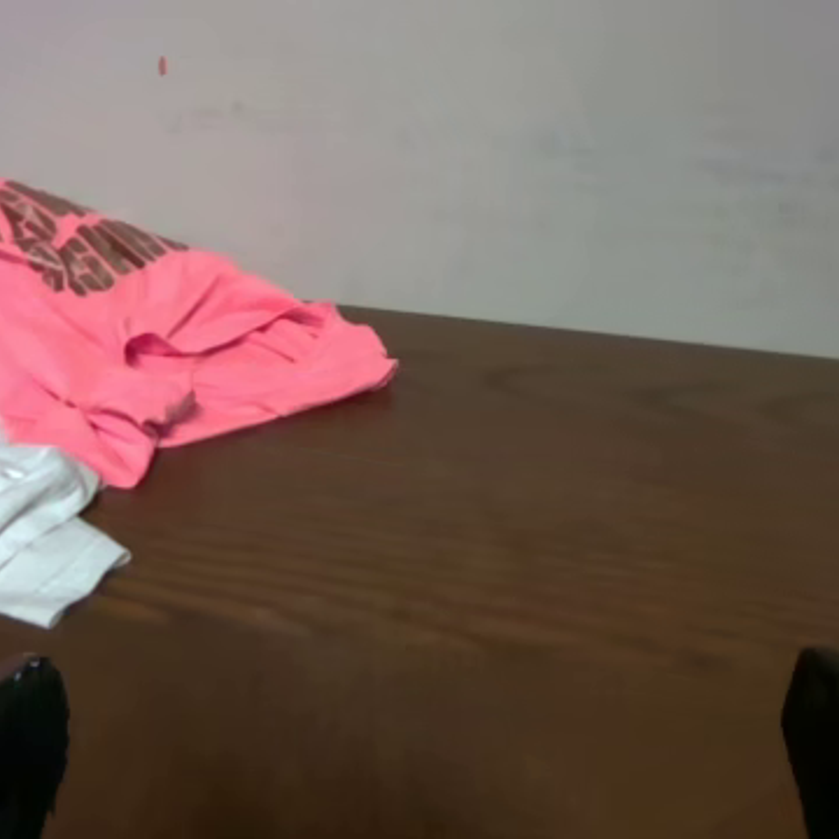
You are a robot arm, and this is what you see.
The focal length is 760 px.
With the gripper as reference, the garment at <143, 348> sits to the left.
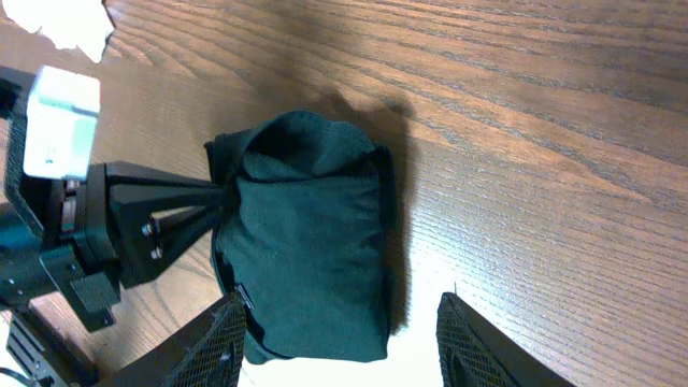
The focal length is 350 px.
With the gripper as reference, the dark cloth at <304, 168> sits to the left.
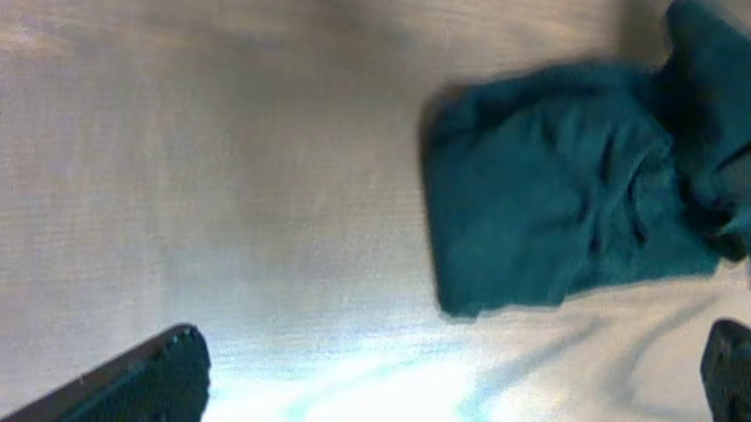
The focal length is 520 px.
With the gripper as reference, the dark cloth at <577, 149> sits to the right.
